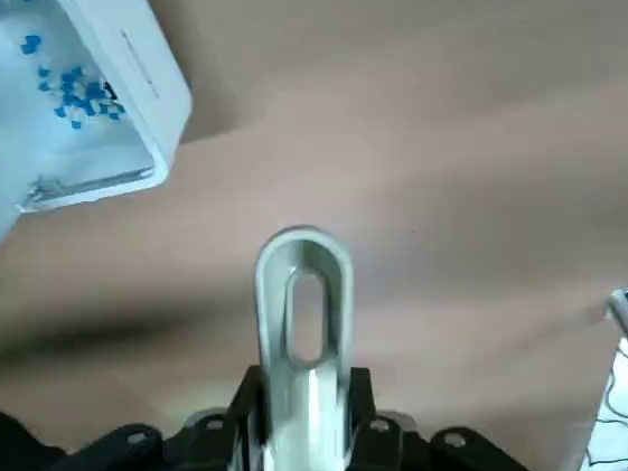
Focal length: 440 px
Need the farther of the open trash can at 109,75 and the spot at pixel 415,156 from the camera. spot at pixel 415,156
